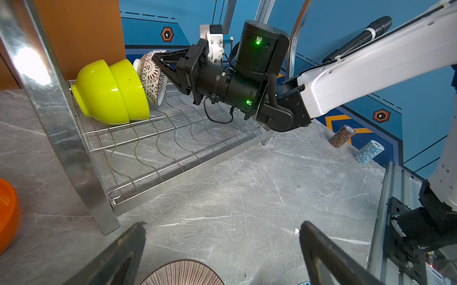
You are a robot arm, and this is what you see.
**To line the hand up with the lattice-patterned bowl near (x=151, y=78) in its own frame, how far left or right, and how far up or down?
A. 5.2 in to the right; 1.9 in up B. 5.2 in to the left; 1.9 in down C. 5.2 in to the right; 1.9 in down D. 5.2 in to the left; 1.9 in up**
D

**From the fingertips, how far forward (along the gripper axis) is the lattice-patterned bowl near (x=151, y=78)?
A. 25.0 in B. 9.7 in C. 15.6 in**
B

